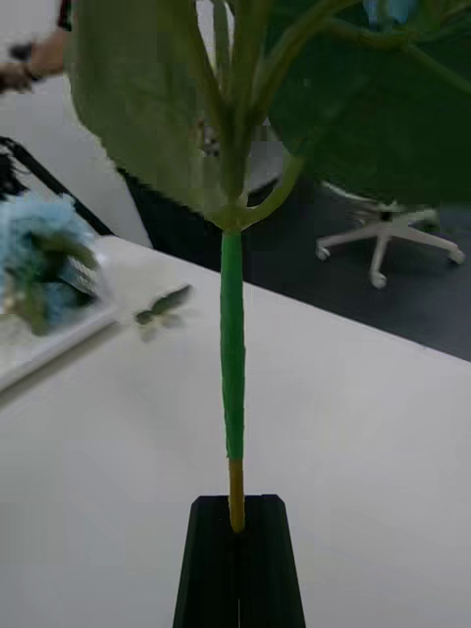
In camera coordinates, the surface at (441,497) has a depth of 13.6 inches.
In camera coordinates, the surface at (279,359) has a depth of 21.0 inches.
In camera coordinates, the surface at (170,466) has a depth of 17.1 inches.
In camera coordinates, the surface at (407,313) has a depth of 64.2 inches.
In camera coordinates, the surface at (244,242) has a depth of 98.4 inches.
